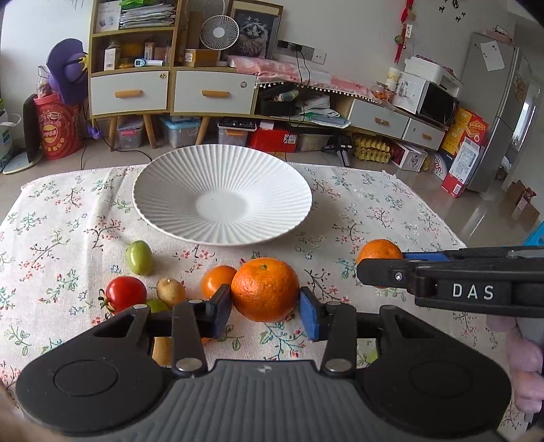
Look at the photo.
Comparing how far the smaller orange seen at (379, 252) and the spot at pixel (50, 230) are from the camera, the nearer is the smaller orange seen at (379, 252).
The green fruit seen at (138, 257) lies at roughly 0.213 m from the camera.
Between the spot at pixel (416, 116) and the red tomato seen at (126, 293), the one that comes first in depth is the red tomato seen at (126, 293).
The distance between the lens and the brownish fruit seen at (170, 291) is 0.195 m.
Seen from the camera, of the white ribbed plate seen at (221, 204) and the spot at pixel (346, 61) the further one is the spot at pixel (346, 61).
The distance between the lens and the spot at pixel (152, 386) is 0.048 m.
